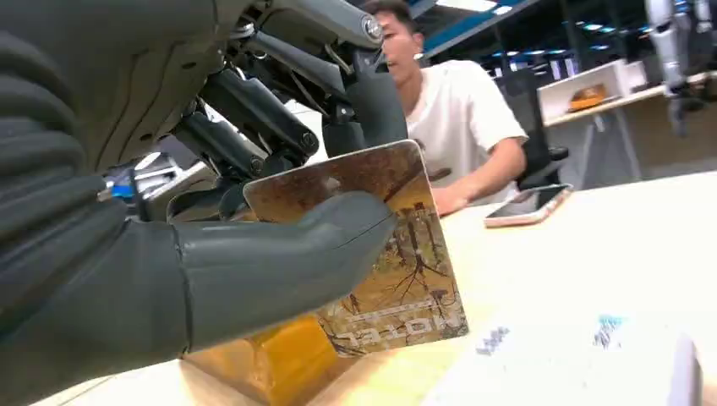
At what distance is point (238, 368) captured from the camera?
25.6 cm

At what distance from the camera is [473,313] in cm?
27.9

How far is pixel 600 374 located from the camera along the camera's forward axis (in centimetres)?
13.0

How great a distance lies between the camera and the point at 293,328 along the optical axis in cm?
23.0
